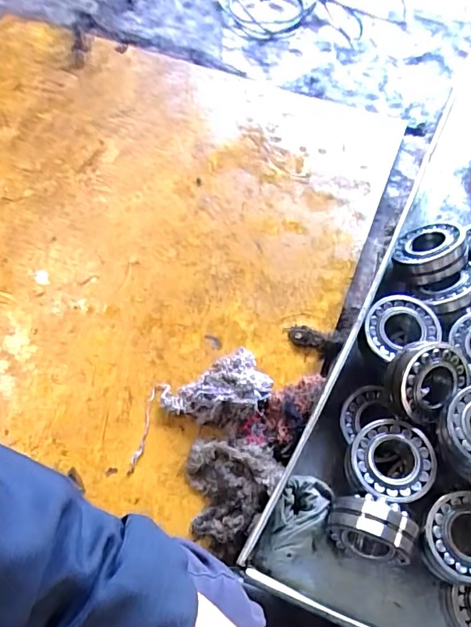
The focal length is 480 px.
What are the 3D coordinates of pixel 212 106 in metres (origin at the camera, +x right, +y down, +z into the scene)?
(-0.051, -0.526, 1.435)

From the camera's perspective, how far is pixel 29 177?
122.3 cm

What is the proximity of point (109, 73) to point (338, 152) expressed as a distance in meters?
0.732

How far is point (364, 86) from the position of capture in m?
1.252

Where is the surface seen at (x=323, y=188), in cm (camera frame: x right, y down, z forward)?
(19.4, -25.1, 109.0)

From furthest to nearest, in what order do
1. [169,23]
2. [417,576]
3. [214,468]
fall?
[169,23] > [214,468] > [417,576]

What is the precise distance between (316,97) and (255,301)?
0.618m

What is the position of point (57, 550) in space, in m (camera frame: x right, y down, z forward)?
(-0.087, 0.117, 0.222)

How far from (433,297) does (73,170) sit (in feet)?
2.921

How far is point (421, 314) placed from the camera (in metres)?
0.695

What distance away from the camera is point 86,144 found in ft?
4.297

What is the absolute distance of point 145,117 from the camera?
1380 millimetres

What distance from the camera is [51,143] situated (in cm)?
131.6

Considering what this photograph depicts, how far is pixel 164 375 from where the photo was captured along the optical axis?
35.26 inches

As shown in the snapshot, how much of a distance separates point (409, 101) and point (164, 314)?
76.7 cm

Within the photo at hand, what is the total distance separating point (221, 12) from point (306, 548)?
1.714m

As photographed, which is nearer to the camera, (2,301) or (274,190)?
(2,301)

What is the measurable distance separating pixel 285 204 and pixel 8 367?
653 mm

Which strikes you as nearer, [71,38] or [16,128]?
[16,128]

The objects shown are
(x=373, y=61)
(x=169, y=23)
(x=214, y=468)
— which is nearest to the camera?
(x=214, y=468)

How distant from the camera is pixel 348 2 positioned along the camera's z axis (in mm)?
1549

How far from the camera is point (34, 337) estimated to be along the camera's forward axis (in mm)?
961

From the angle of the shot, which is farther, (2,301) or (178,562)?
(2,301)
